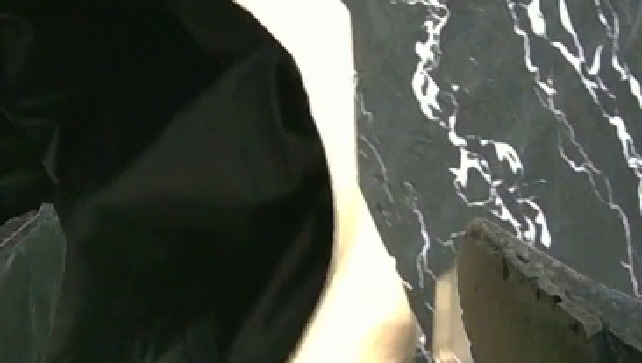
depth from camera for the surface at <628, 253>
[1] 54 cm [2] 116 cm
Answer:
[1]
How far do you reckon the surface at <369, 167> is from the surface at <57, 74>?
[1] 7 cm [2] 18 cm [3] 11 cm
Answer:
[2]
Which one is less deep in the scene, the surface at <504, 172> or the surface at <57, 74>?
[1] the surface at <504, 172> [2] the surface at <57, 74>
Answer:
[2]
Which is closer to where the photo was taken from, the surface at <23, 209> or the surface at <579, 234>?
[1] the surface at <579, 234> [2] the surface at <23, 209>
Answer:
[2]
